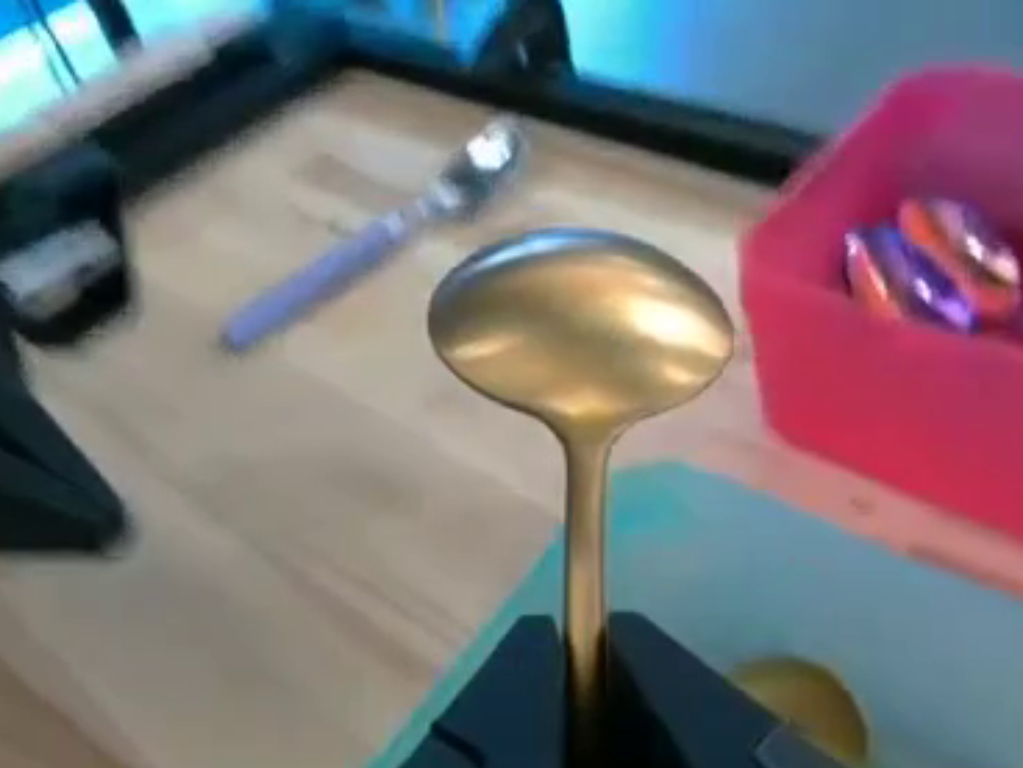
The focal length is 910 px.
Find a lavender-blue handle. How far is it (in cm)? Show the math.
Location: (351, 260)
Edges: (223, 342), (406, 225)
Apparent size = √((406 - 223)² + (342 - 225)²) = 217 px
Real size ≈ 9.9 cm
Distance from the camera = focal length × real size / apparent size = 910 × 9.9 / 217 = 41.5 cm
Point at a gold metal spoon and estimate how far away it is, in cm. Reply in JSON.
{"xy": [796, 691], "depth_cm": 21.1}
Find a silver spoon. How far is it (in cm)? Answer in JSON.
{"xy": [482, 168], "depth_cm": 41.5}
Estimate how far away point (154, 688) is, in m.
0.272
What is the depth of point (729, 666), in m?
0.217
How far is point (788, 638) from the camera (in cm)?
21.4
